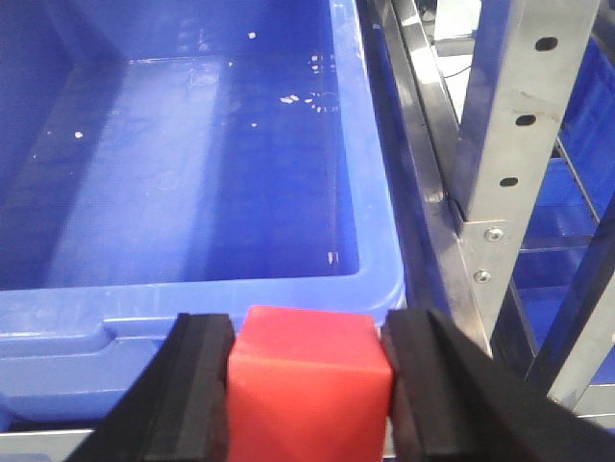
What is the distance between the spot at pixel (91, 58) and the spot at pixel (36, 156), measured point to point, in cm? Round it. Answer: ~17 centimetres
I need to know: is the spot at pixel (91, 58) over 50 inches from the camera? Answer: no
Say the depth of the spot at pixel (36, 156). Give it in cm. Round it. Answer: ~49 centimetres
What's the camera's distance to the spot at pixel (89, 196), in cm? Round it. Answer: ~45 centimetres
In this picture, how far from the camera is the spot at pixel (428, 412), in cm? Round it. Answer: ~8 centimetres
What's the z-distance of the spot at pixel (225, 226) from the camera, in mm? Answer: ~420 millimetres
